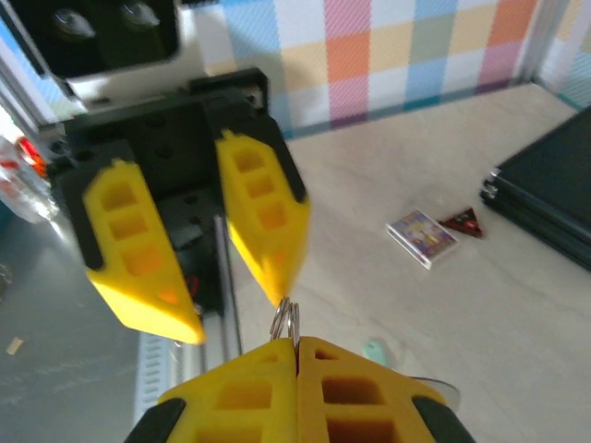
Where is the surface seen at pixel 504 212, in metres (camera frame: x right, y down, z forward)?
(0.312, -0.015, 0.526)

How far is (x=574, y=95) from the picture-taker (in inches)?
28.82

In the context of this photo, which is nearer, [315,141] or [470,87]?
[315,141]

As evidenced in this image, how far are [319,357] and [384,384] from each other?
0.059ft

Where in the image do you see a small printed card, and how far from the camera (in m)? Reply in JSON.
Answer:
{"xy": [422, 235], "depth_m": 0.520}

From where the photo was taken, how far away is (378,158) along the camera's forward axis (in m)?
0.68

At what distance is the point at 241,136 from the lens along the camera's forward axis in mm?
140

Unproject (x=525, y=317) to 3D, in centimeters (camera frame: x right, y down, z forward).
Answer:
(28.8, 11.7, 44.1)

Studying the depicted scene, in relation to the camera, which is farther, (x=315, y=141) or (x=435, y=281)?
(x=315, y=141)

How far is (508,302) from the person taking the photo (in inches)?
17.97

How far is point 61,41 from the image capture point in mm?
107

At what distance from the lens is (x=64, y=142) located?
5.35 inches

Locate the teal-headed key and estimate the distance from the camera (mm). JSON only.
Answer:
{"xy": [377, 350], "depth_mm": 438}

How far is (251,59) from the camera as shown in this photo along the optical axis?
0.67 metres

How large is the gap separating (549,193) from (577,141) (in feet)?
0.44

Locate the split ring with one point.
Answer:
(286, 318)

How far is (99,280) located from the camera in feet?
0.35

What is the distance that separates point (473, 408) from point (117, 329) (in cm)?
45.4

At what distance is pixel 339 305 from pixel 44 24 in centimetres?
43.9

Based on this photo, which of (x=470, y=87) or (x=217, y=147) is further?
(x=470, y=87)
